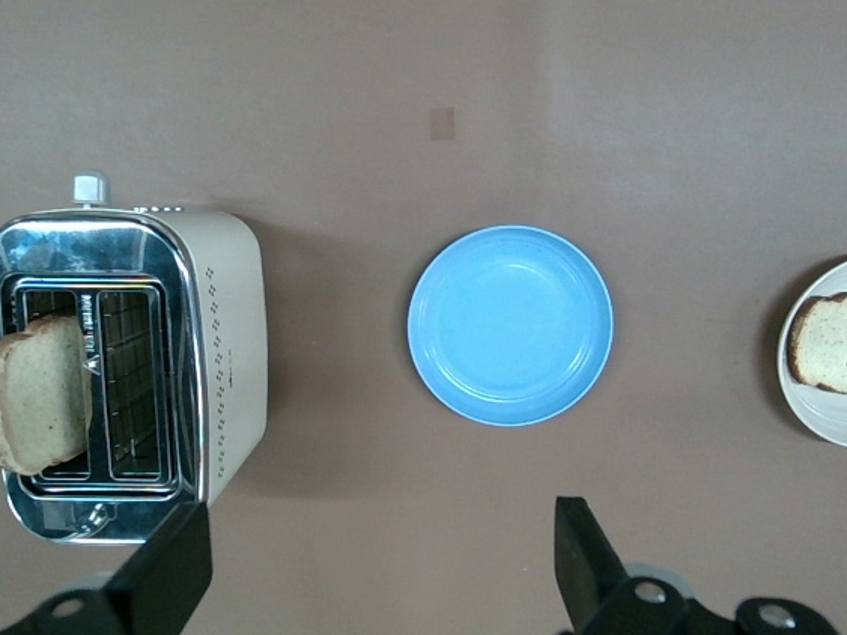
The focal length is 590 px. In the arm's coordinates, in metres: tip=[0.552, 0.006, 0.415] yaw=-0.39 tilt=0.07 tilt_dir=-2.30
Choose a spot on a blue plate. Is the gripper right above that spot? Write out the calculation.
Blue plate: pixel (510, 315)
Where the gripper would land: (422, 291)
Error right in the picture ≈ 0.086 m
Error up in the picture ≈ -0.028 m
Picture right, in the arm's axes = (cos(yaw), sin(yaw)) = (cos(-0.39), sin(-0.39)) = (0.925, -0.380)
Picture up, in the arm's axes = (-sin(yaw), cos(yaw)) = (0.380, 0.925)
Move = error right × picture right + error up × picture up = 0.086 × (0.925, -0.380) + (-0.028) × (0.380, 0.925) = (0.069, -0.059) m
New position = tip + move = (0.552, 0.006) + (0.069, -0.059) = (0.621, -0.053) m
Distance to move = √(0.069² + (-0.059)²) = 0.091 m
Lined up (within 0.02 m)? 0.091 ≥ 0.02, so no
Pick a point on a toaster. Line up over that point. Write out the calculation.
Toaster: pixel (163, 285)
Where the gripper would land: (422, 291)
Error right in the picture ≈ -0.173 m
Error up in the picture ≈ 0.033 m
Picture right, in the arm's axes = (cos(yaw), sin(yaw)) = (cos(-0.39), sin(-0.39)) = (0.925, -0.380)
Picture up, in the arm's axes = (-sin(yaw), cos(yaw)) = (0.380, 0.925)
Move = error right × picture right + error up × picture up = -0.173 × (0.925, -0.380) + 0.033 × (0.380, 0.925) = (-0.147, 0.096) m
New position = tip + move = (0.552, 0.006) + (-0.147, 0.096) = (0.405, 0.102) m
Distance to move = √((-0.147)² + 0.096²) = 0.176 m
Already lined up (within 0.02 m)? 0.176 ≥ 0.02, so no
